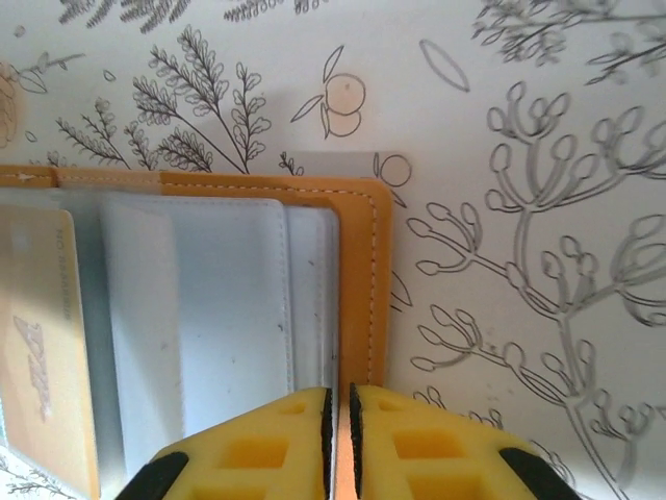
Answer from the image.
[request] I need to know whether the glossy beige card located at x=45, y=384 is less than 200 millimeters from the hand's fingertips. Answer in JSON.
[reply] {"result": true}
